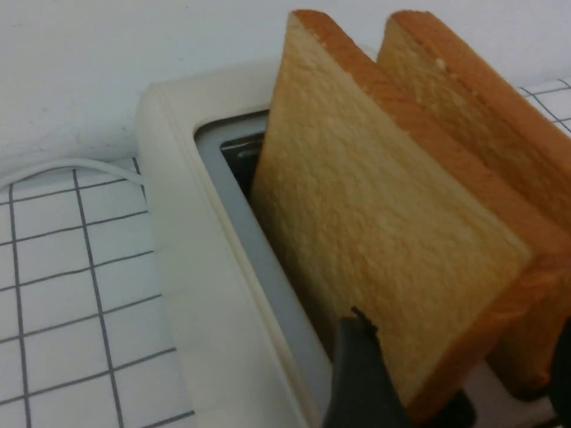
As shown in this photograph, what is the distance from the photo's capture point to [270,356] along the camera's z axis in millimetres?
138

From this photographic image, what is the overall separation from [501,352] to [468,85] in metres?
0.069

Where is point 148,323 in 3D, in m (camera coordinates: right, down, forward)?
(-0.081, 0.065, 0.315)

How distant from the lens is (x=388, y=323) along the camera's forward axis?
13.5cm

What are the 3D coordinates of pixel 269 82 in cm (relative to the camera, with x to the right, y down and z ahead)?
(-0.6, -5.3, 21.7)

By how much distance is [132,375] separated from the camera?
11.50 inches

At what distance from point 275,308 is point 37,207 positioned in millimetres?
285

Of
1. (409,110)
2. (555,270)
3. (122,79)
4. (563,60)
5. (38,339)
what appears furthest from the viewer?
(563,60)

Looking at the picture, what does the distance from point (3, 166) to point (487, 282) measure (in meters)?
0.374

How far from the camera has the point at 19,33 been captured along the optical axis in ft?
1.060

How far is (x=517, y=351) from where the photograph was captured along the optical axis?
138 millimetres

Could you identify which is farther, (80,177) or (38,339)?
(80,177)

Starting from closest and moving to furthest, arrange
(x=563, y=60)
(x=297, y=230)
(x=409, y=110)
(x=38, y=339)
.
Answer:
(x=409, y=110)
(x=297, y=230)
(x=38, y=339)
(x=563, y=60)

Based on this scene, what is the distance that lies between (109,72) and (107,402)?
21.5cm

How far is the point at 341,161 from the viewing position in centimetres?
14.4

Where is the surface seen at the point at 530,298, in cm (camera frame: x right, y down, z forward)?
(4.8, 1.7, 10.8)

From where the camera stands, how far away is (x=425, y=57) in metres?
0.149

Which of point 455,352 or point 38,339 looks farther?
point 38,339

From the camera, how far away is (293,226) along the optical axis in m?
0.172

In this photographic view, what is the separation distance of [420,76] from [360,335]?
8.1cm

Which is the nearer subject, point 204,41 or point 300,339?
point 300,339

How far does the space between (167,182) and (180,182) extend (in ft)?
0.053

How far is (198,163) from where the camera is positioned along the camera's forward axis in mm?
183
